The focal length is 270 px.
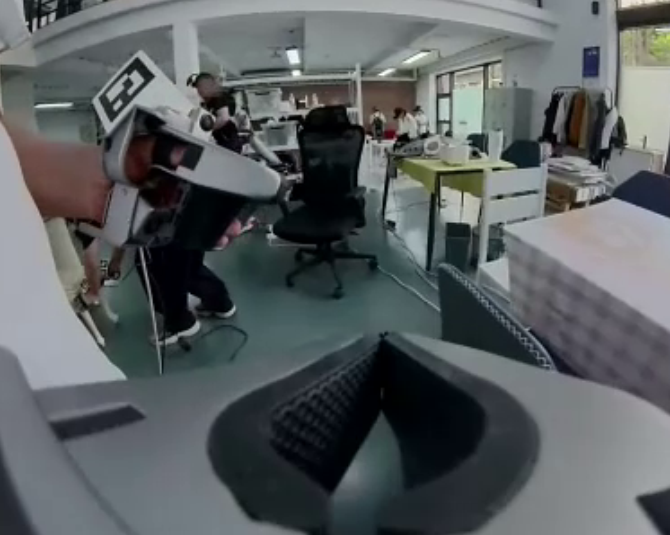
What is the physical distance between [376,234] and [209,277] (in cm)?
147.5

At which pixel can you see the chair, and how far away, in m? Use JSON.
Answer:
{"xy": [493, 309], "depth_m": 0.355}

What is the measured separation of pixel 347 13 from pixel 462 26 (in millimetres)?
1705

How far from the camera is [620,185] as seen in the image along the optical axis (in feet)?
3.31

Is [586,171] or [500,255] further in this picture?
[586,171]

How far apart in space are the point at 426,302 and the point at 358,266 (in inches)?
24.82

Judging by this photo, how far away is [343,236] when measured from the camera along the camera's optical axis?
1607mm

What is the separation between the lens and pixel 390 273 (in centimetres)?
194.3

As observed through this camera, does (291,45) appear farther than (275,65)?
No

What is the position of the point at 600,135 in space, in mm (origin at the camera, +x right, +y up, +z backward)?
(3310, 1510, -2136)

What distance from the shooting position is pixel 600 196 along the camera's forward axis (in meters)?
2.23

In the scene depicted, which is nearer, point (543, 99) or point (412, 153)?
point (412, 153)

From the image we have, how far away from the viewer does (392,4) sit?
7.285 feet

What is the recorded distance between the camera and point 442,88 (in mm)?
4358

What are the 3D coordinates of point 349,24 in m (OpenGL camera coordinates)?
(0.061, 3.582, -3.066)

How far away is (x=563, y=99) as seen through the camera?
2.46 m

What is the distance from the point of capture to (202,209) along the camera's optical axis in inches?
8.75

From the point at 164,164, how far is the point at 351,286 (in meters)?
1.72

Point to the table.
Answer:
(642,279)
